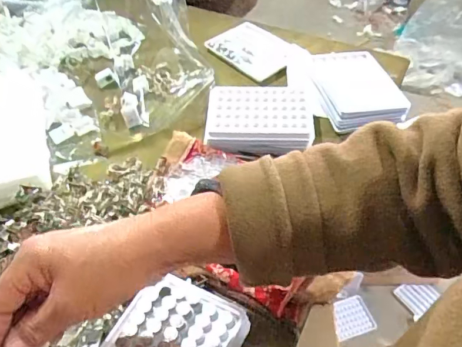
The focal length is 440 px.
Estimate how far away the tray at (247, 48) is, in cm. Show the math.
Opposite edges: (223, 32), (282, 69)
Real size ≈ 10.6 cm
Size in pixels = √((282 - 223)² + (69 - 32)²) = 70 px
Distance = focal length · real size / size in pixels = 440 · 10.6 / 70 = 66.6 cm
